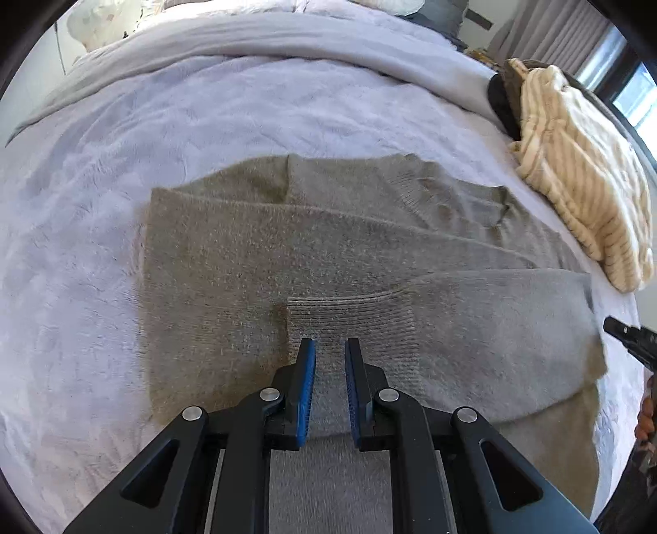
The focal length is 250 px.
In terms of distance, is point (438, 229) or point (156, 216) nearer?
point (156, 216)

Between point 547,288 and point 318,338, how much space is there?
0.779 feet

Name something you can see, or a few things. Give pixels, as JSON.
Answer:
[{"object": "lavender bed", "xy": [82, 229]}]

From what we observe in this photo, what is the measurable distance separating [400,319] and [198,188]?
0.555 feet

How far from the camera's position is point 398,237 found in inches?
6.83

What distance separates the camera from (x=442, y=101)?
1.057ft

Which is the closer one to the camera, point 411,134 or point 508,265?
point 508,265

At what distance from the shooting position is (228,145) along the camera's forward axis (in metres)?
0.187

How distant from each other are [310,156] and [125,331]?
0.640 feet

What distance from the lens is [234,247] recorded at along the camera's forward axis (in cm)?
15.1

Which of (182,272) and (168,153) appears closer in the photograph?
(182,272)

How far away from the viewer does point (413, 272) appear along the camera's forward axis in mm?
165

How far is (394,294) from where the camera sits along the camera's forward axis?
0.512ft

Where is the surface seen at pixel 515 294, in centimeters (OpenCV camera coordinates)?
(16.0, 1.2, 17.6)

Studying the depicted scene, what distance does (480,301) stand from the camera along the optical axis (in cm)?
16.6

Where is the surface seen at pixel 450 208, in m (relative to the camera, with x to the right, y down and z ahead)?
(0.106, -0.062, 0.198)

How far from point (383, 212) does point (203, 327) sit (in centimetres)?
14.5

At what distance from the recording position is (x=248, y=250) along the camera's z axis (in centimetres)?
15.2
